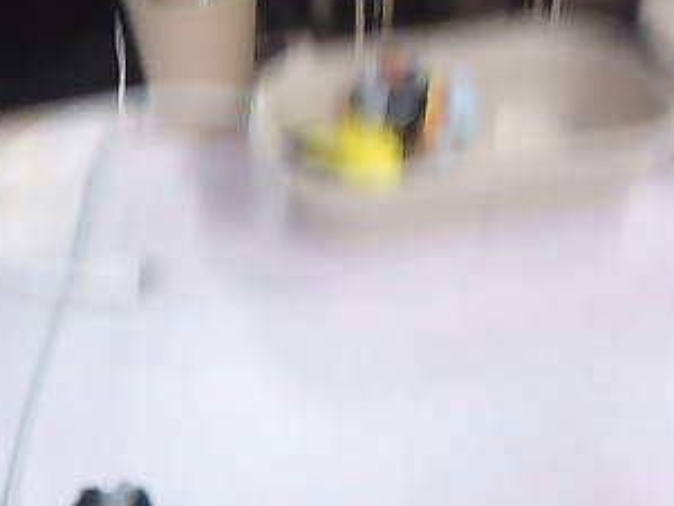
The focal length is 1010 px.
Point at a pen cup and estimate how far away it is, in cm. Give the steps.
Pixel: (195, 41)
Edge pixels: (135, 30), (254, 30)
Size in pixels = 254 - 135 = 119 px
Physical size ≈ 6.0 cm
Depth = focal length · physical size / size in pixels = 1010 · 6.0 / 119 = 50.9 cm
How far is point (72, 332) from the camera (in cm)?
42.4
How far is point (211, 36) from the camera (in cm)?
50.7
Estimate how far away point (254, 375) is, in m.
0.394
